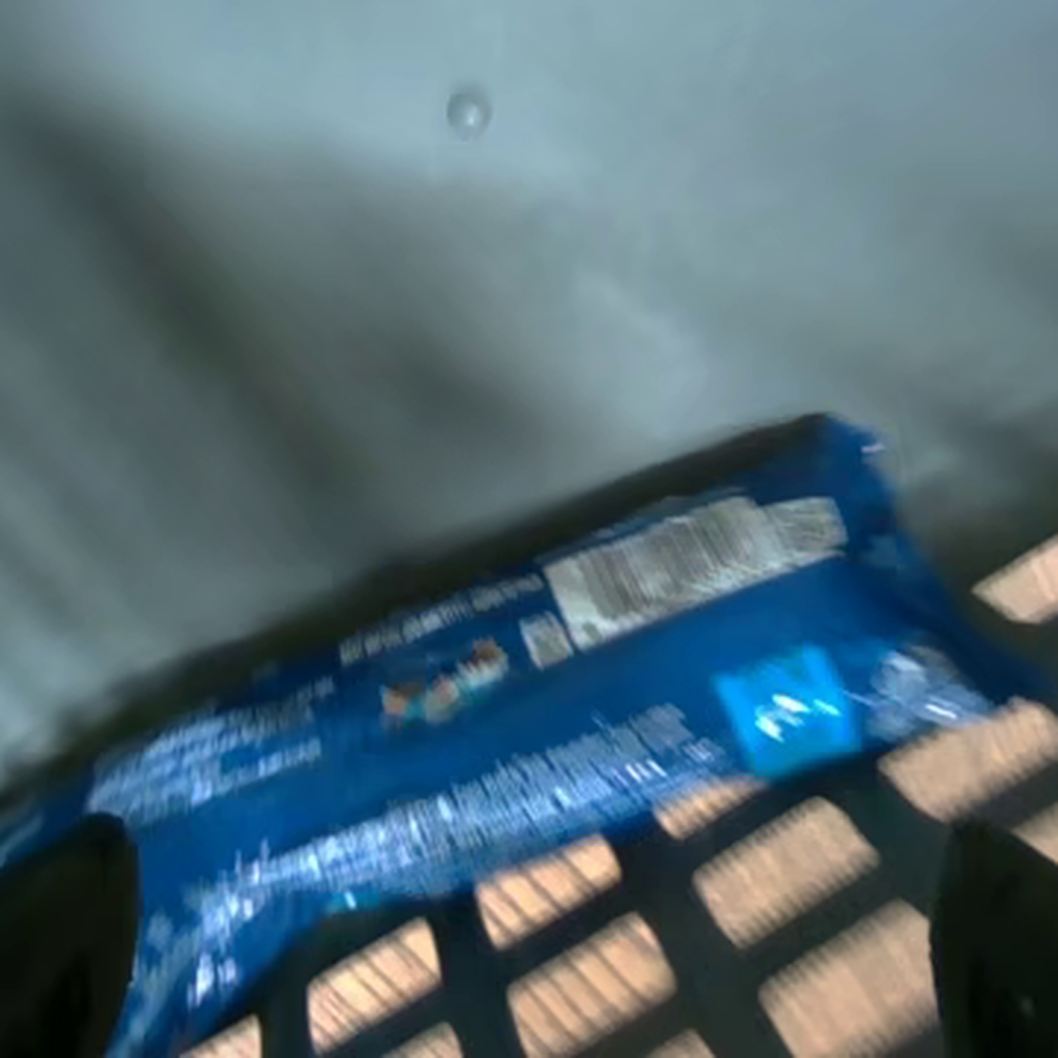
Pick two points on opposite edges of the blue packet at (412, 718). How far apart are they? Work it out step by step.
Physical span ≈ 4.5 cm
Endpoints: (372, 628), (484, 877)
Span in pixels = √((484 - 372)² + (877 - 628)²) = 273 px
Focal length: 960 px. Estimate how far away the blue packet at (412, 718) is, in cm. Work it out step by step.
Distance from the camera = focal length · physical span / span in pixels = 960 · 4.5 / 273 = 15.8 cm
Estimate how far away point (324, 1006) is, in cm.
16.9
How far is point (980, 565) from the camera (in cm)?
18.2
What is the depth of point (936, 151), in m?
0.167
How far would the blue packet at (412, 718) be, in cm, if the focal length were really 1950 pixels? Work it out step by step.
Distance from the camera = focal length · physical span / span in pixels = 1950 · 4.5 / 273 = 32.1 cm
